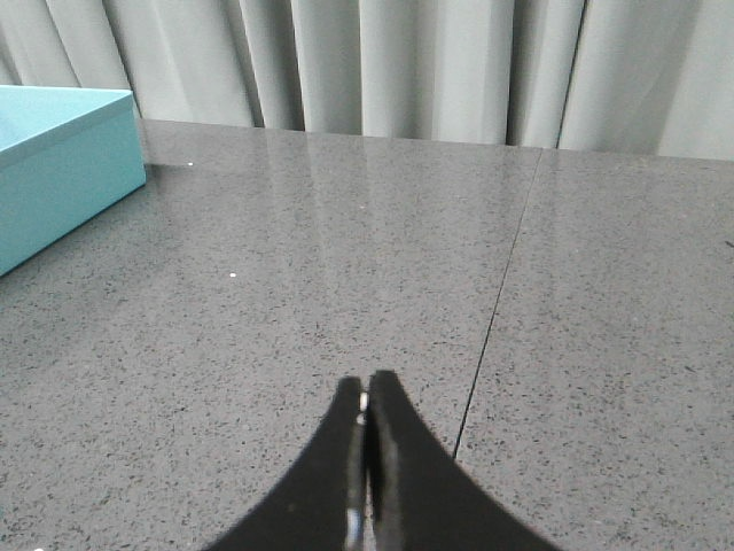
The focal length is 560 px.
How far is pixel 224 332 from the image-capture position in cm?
41.0

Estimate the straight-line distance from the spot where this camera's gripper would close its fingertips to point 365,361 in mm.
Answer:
261

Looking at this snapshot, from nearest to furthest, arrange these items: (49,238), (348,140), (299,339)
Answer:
(299,339) < (49,238) < (348,140)

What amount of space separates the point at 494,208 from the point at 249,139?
36.1cm

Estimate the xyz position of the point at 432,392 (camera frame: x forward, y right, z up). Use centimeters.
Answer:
(34.9, 4.3, -8.0)

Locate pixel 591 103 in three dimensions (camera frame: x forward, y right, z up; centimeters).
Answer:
(62.8, 25.1, 17.5)

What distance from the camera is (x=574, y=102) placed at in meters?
0.635

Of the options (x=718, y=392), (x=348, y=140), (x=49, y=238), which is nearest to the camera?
(x=718, y=392)

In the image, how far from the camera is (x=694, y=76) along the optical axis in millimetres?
601

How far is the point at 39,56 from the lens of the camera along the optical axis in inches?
33.62

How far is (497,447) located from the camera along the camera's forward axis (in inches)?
12.28

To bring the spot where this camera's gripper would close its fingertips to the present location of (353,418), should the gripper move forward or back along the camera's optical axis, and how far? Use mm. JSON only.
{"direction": "back", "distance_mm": 24}

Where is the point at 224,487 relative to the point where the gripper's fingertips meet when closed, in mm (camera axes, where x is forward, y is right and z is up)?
(184, -77, -87)

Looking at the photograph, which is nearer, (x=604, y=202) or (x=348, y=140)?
(x=604, y=202)

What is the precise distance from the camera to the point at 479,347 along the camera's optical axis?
381 millimetres

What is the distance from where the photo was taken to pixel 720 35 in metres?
0.569

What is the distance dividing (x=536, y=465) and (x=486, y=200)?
31.4 centimetres

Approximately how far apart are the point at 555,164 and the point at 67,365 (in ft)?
1.670

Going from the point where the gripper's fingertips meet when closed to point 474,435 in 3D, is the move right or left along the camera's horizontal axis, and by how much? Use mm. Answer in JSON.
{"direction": "right", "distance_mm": 59}

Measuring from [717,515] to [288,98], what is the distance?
26.41 inches

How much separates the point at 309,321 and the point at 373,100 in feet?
1.282

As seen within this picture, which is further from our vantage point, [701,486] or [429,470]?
[701,486]

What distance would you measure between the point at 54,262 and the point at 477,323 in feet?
1.228

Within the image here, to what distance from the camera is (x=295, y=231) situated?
532 millimetres

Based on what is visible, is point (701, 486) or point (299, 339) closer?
point (701, 486)

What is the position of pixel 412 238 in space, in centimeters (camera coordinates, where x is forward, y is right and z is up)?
(50.9, 4.4, 2.2)

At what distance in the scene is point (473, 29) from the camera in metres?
0.622
